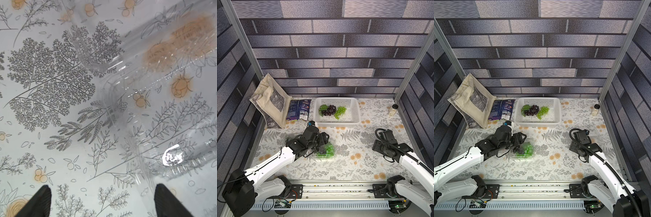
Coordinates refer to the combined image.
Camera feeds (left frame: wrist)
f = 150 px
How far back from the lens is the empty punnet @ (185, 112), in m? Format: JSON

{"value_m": 0.165}

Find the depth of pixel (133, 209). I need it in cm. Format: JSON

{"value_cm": 16.6}

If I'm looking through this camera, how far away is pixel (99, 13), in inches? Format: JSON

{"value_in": 6.9}

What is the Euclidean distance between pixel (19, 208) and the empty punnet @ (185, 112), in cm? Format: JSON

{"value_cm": 16.3}

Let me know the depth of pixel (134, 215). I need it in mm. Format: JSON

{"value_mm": 166}

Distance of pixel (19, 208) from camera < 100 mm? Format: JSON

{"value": true}

